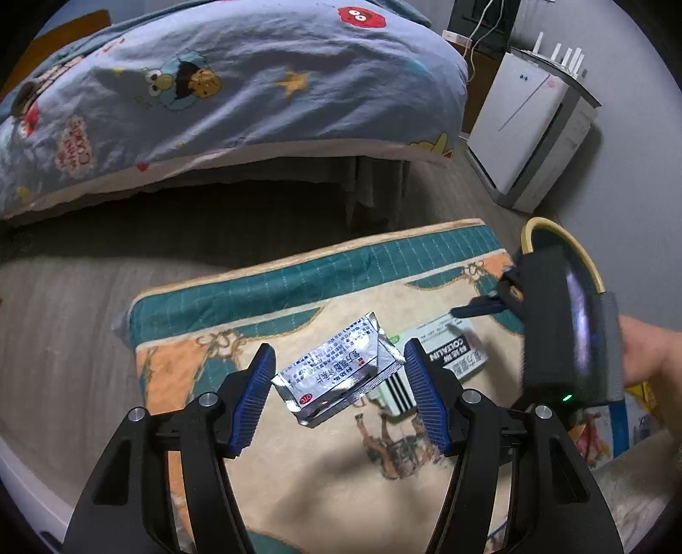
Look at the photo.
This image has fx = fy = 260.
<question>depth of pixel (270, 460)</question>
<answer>187 millimetres</answer>
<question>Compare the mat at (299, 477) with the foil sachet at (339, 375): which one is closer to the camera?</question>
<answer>the foil sachet</answer>
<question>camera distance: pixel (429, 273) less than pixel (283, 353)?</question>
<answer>no</answer>
